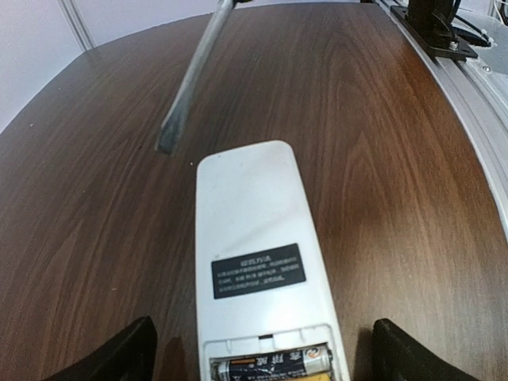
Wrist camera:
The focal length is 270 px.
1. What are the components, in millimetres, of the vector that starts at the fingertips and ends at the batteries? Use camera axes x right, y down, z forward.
(4, 6, -13)
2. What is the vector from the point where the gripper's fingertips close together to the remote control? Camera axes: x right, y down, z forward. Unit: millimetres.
(-4, -39, 21)
